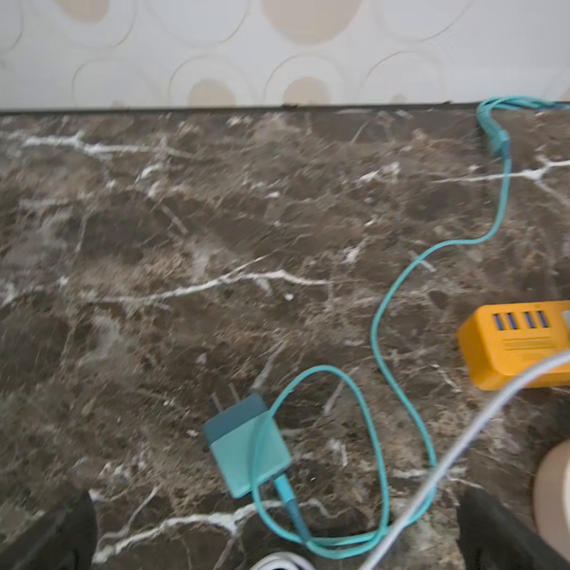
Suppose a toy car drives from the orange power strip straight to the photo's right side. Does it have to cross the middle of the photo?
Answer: No
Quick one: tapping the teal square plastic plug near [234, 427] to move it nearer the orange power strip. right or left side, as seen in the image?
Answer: Left
